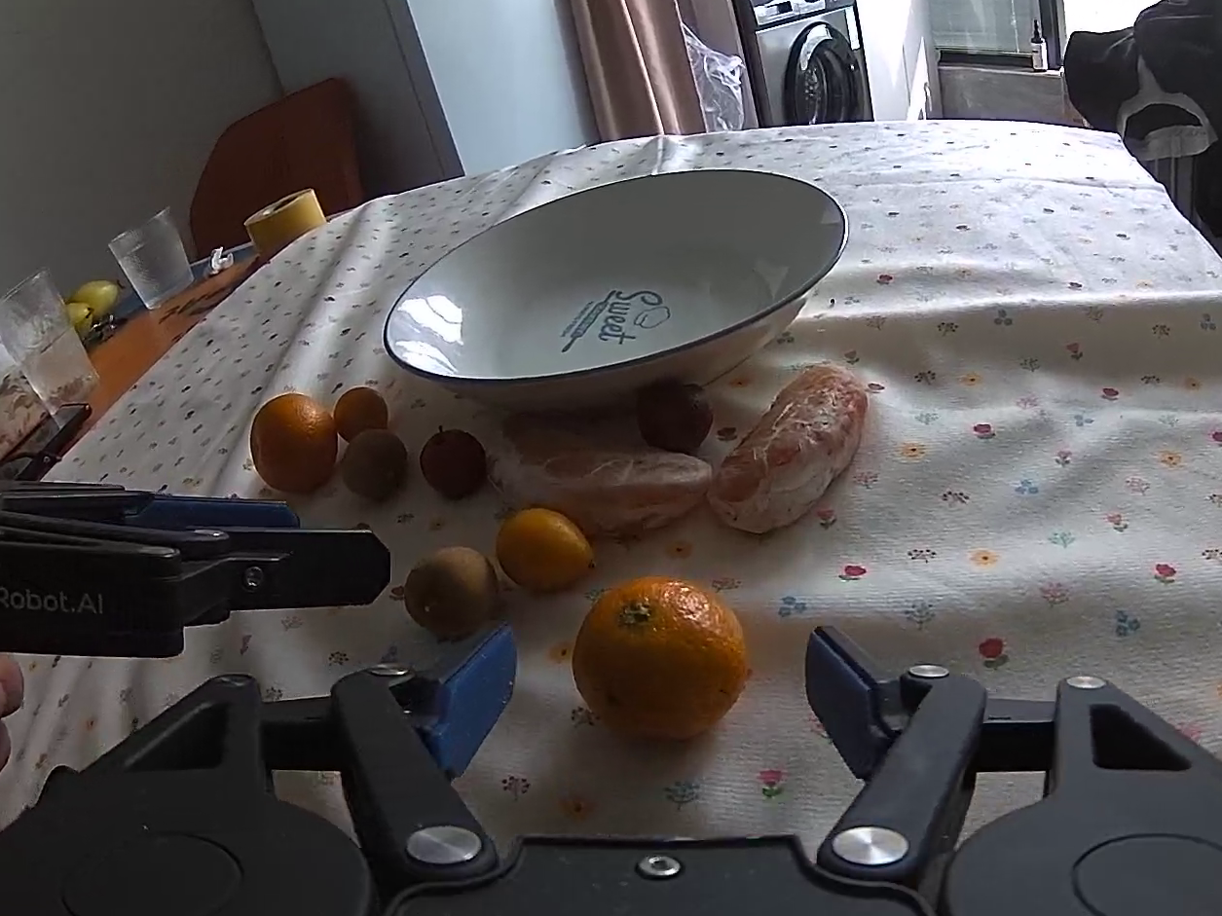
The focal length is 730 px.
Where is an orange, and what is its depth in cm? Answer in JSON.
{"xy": [660, 658], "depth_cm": 15.4}
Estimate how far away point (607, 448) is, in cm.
24.5
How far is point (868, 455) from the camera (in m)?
0.23
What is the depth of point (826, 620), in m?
0.18
